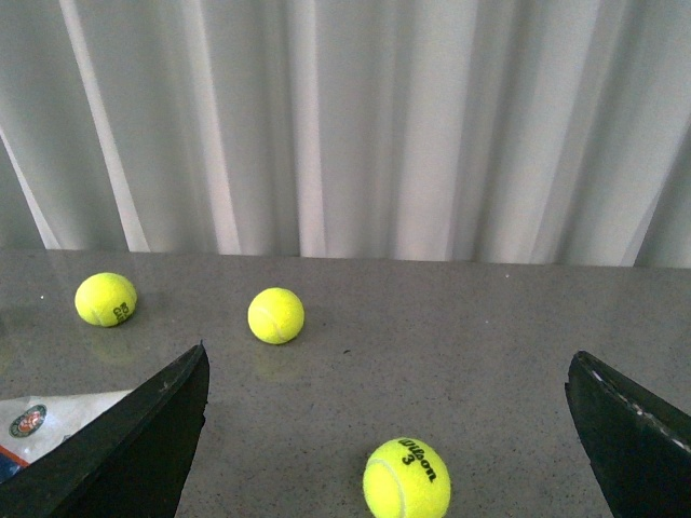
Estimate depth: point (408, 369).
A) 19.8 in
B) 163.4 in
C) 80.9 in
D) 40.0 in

A

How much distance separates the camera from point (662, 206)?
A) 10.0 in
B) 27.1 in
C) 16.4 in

B

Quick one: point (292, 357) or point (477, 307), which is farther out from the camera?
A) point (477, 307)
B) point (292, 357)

A

